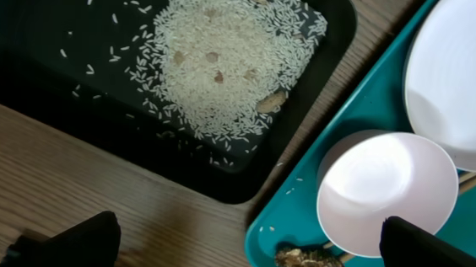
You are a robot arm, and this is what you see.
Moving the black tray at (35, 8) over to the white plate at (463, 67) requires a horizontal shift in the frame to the right.
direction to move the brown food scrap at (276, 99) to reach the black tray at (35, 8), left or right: left
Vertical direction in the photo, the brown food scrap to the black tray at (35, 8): up.
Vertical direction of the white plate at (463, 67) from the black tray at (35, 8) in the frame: down
